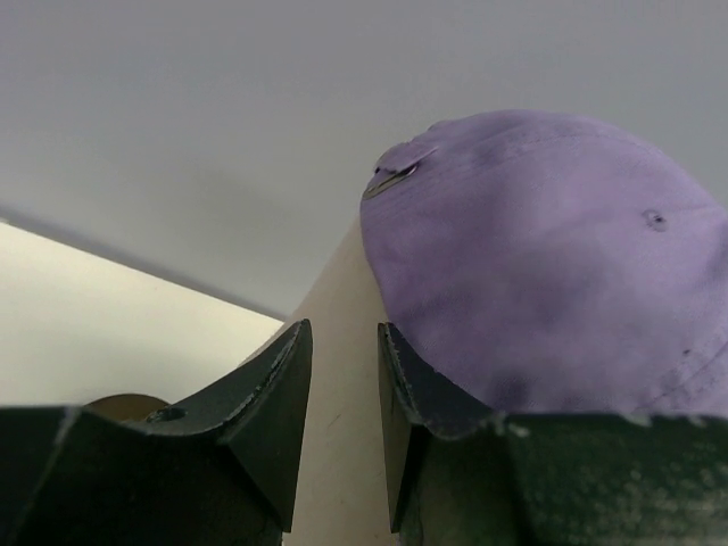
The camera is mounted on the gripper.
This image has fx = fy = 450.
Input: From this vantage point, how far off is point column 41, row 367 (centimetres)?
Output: 37.3 cm
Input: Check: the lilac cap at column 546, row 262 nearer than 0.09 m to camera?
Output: No
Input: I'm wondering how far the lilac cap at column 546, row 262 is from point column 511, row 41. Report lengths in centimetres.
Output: 26.3 cm
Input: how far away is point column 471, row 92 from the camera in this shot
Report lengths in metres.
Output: 0.360 m
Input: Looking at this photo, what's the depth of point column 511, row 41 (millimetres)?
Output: 325 mm
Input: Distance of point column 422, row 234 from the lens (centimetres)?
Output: 14.9 cm
